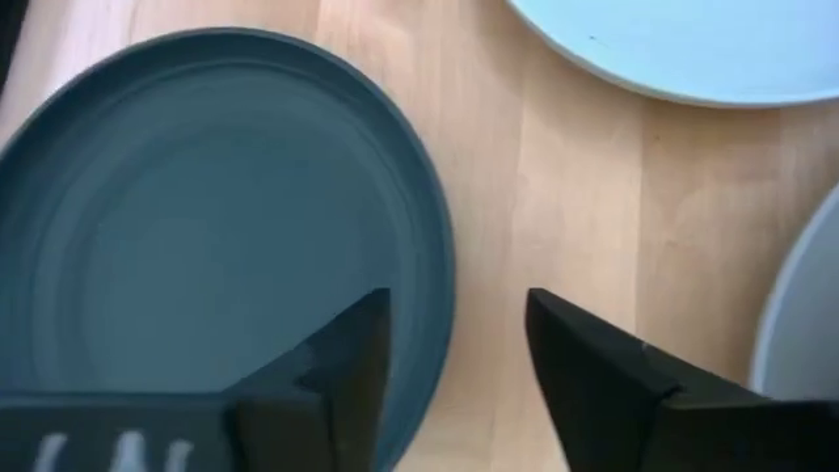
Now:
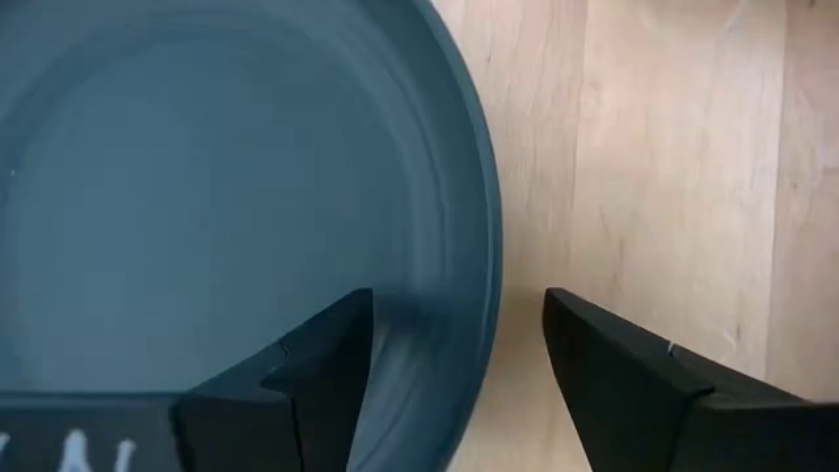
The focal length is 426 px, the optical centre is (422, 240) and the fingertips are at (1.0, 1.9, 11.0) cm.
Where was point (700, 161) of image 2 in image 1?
[590, 234]
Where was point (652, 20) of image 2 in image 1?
[560, 141]
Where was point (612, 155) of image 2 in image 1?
[535, 226]
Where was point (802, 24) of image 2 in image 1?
[652, 152]
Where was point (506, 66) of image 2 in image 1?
[466, 163]
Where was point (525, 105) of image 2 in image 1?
[477, 191]
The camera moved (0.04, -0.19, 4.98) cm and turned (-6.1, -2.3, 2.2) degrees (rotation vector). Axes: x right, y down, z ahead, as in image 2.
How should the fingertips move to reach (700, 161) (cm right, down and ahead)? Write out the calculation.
Same point in image 1: (590, 234)
Lens distortion: small
Corrected for the turn = (590, 234) rotated by (6.1, 2.3, -2.2) degrees = (610, 181)
Parallax in x = 610 - 700 = -90 px
Pixels from centre = 610 - 422 = 188 px
Depth = (focal length * move right - pixels from centre * move ahead) / parallax = (426 * 0.04 - 188 * 4.98) / (-90) = (17.04 - 936.24) / (-90) = -919.2 / (-90) = 10.2 cm
Right of the camera = (x - centre x) * depth / focal length = (700 - 422) * 10.2 / 426 = 6.7 cm
Down from the camera = (y - centre y) * depth / focal length = (161 - 240) * 10.2 / 426 = -1.9 cm
From the fingertips = (right, down, depth) - fingertips = (6.7, -1.9, 10.2) - (1.0, 1.9, 11.0) = (5.7, -3.8, -0.8) cm
Between the fingers? no
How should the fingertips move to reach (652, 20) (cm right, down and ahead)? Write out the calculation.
Same point in image 1: (560, 141)
Lens distortion: small
Corrected for the turn = (560, 141) rotated by (6.1, 2.3, -2.2) degrees = (579, 84)
Parallax in x = 579 - 652 = -73 px
Pixels from centre = 579 - 422 = 157 px
Depth = (focal length * move right - pixels from centre * move ahead) / parallax = (426 * 0.04 - 157 * 4.98) / (-73) = (17.04 - 781.86) / (-73) = -764.82 / (-73) = 10.5 cm
Right of the camera = (x - centre x) * depth / focal length = (652 - 422) * 10.5 / 426 = 5.7 cm
Down from the camera = (y - centre y) * depth / focal length = (20 - 240) * 10.5 / 426 = -5.4 cm
From the fingertips = (right, down, depth) - fingertips = (5.7, -5.4, 10.5) - (1.0, 1.9, 11.0) = (4.7, -7.3, -0.5) cm
Between the fingers? no
